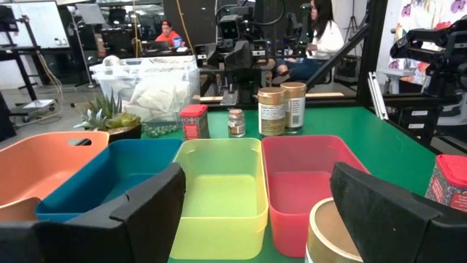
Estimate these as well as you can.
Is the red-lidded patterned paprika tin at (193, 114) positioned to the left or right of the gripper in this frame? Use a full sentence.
To center on the red-lidded patterned paprika tin at (193, 114), the arm must translate left.

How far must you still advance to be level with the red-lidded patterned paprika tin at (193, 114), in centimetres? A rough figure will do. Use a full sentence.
Ignoring sideways offset, the red-lidded patterned paprika tin at (193, 114) is ahead of the fingertips along the tool axis by 39 centimetres.

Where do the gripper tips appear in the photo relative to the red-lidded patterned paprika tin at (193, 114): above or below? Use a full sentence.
In the photo, the gripper tips are below the red-lidded patterned paprika tin at (193, 114).

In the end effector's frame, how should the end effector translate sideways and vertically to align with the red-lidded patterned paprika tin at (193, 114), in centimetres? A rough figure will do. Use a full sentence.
Aligning the claw with the red-lidded patterned paprika tin at (193, 114) in gripper coordinates takes 10 centimetres to the left and 8 centimetres down.

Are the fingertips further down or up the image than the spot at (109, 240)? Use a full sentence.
The fingertips are further up in the image.

